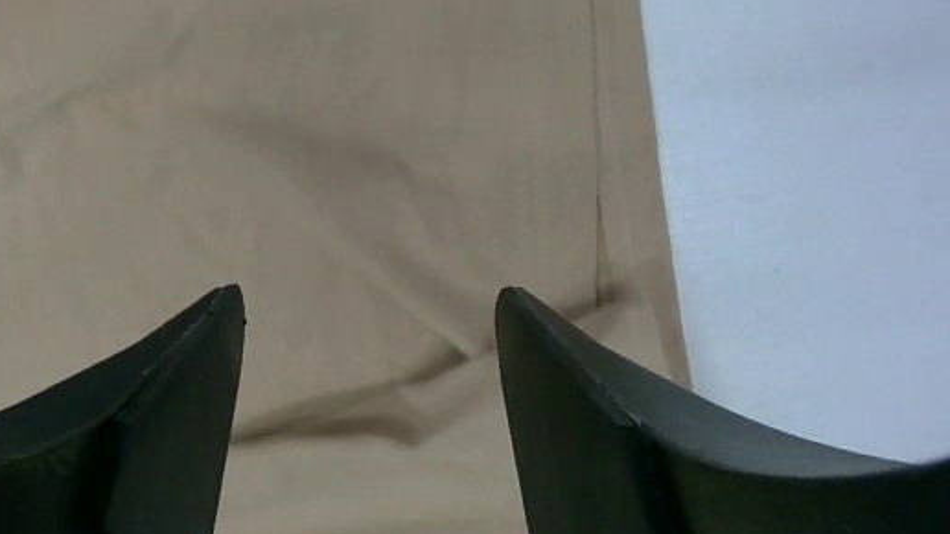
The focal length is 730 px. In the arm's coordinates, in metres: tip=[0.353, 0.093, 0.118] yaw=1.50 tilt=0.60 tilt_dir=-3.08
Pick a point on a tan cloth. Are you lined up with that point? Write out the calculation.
Tan cloth: pixel (137, 35)
Going straight down, the gripper lands at: (399, 183)
Offset right in the image ≈ -0.088 m
Offset up in the image ≈ 0.051 m
Image right, in the arm's axes = (cos(yaw), sin(yaw)) = (cos(1.50), sin(1.50)) = (0.071, 0.997)
Image up, in the arm's axes = (-sin(yaw), cos(yaw)) = (-0.997, 0.071)
Move = offset right × image right + offset up × image up = -0.088 × (0.071, 0.997) + 0.051 × (-0.997, 0.071) = (-0.057, -0.084) m
Target = tip + move = (0.353, 0.093) + (-0.057, -0.084) = (0.296, 0.009) m
Length of the move = √((-0.057)² + (-0.084)²) = 0.102 m
Lined up (within 0.02 m)? 0.102 ≥ 0.02, so no
